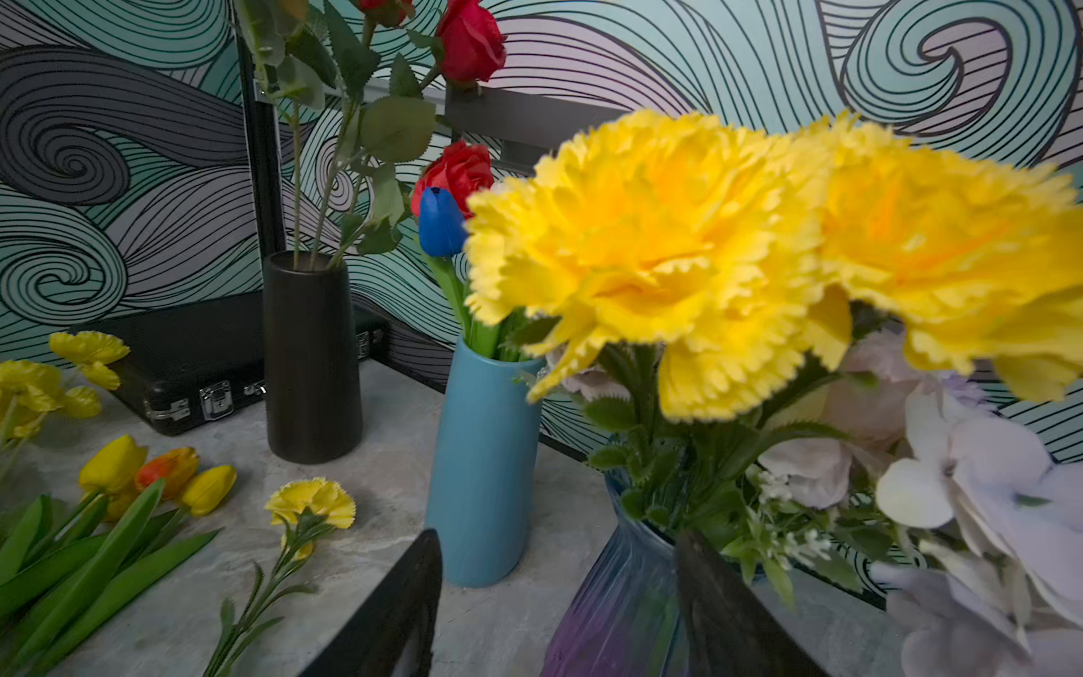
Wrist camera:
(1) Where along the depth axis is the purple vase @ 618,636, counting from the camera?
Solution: 8.6 in
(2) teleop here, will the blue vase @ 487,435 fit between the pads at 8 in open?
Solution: yes
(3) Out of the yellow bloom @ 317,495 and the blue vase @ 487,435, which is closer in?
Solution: the blue vase
